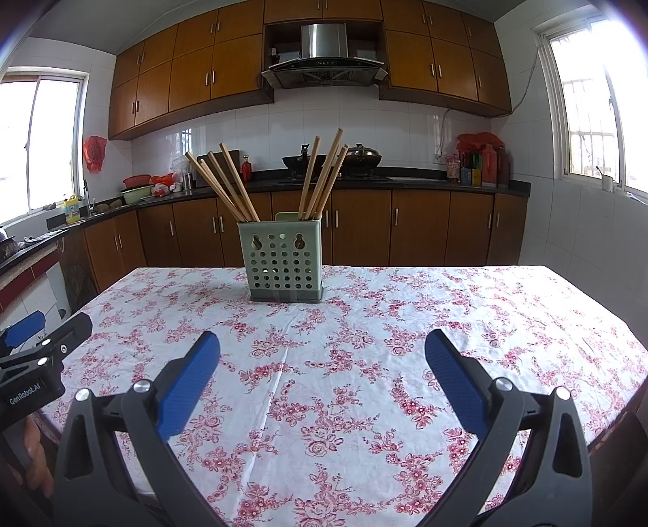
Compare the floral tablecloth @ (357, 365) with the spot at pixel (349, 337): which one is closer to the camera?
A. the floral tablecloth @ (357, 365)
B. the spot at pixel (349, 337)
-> A
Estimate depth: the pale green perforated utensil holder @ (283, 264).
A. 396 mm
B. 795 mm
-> A
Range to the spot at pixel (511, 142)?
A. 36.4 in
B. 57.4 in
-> B
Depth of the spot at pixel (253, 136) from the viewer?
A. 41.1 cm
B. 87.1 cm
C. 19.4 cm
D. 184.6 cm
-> D
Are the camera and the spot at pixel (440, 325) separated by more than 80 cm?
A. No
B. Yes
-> A
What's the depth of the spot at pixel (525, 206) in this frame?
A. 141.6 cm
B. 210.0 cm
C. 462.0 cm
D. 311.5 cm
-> A
